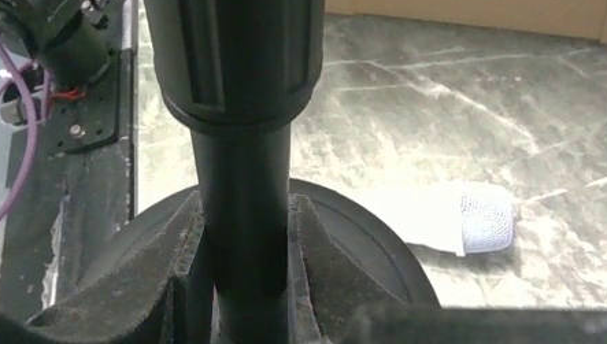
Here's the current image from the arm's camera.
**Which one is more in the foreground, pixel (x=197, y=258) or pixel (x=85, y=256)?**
The closer one is pixel (x=197, y=258).

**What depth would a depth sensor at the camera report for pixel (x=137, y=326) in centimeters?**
About 6.8 centimeters.

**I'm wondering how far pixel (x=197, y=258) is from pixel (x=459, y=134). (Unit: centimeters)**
Roughly 38.0 centimeters.

